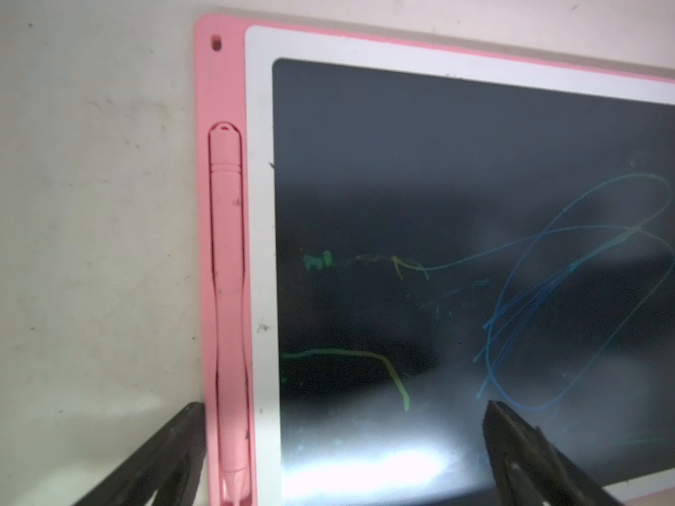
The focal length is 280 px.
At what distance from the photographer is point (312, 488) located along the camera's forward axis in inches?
4.03

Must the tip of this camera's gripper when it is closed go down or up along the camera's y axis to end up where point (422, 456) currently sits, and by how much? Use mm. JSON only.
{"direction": "down", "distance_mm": 25}

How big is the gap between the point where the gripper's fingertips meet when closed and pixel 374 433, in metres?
0.022

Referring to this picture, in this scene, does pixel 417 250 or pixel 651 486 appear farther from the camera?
pixel 651 486

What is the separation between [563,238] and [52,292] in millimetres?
181

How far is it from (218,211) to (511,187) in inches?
4.24

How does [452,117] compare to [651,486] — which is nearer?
[452,117]

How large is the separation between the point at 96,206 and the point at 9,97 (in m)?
0.033

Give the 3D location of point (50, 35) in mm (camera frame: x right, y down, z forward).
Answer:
(-81, -57, 80)

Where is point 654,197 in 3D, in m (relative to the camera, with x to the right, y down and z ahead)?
(0.141, -0.024, 0.126)

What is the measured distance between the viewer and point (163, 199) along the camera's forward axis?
0.292 ft

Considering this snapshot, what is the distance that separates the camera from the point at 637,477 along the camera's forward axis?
5.52 inches

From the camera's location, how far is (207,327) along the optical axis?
0.092m

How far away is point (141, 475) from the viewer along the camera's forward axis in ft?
0.236

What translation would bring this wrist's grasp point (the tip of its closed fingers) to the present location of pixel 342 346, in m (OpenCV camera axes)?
(0.001, -0.019, 0.007)

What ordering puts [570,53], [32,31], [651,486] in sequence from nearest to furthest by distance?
1. [32,31]
2. [570,53]
3. [651,486]

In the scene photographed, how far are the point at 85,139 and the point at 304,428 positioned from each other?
0.110m

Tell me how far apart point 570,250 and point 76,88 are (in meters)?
0.181

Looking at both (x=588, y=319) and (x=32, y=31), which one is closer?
(x=32, y=31)

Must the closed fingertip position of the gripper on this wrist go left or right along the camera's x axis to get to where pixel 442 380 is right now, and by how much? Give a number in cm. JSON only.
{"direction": "right", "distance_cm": 4.1}

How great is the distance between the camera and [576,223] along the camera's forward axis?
118 mm

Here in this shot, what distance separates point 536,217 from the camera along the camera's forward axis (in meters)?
0.113

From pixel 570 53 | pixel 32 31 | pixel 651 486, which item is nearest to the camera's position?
pixel 32 31

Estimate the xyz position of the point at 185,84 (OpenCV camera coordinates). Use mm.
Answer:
(-47, -49, 88)

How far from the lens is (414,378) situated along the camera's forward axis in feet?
0.357

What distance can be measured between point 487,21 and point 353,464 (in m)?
0.161

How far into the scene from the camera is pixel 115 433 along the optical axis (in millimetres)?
90
